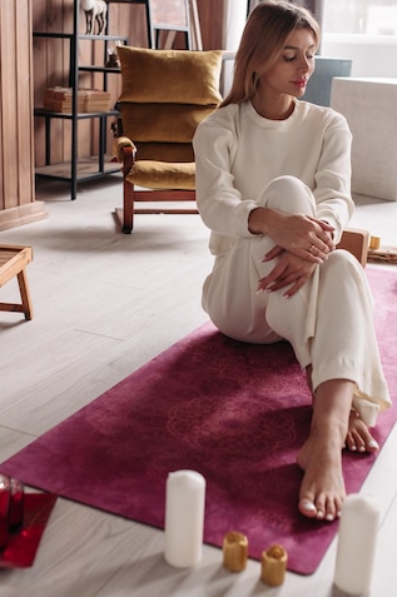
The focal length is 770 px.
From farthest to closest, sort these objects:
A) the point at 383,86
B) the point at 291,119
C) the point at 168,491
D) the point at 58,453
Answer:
the point at 383,86 → the point at 291,119 → the point at 58,453 → the point at 168,491

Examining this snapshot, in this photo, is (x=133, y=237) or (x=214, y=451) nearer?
(x=214, y=451)

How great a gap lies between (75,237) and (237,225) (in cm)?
161

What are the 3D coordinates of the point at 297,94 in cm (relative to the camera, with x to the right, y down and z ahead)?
(24, -50, 188)

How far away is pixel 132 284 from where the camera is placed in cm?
266

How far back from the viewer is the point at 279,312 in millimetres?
1652

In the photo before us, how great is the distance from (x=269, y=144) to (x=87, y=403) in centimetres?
79

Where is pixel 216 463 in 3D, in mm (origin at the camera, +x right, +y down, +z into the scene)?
(34, 322, 1529)

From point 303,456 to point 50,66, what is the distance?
11.4 ft

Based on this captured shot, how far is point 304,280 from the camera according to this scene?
160 cm

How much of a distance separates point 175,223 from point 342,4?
2.86 m

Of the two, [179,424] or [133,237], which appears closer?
[179,424]

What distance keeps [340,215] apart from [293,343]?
14.0 inches

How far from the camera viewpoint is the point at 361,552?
1168 millimetres

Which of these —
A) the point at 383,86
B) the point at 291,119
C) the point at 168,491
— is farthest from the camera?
the point at 383,86

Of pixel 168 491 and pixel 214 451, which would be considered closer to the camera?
pixel 168 491

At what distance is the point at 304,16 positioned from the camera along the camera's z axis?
181 centimetres

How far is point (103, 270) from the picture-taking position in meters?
2.80

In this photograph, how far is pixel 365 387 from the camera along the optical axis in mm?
1564

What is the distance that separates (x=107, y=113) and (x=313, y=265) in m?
2.80

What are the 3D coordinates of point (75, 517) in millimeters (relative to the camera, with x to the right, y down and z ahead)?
(-212, 379, 1358)

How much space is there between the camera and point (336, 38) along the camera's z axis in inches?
219

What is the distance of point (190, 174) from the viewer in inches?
131
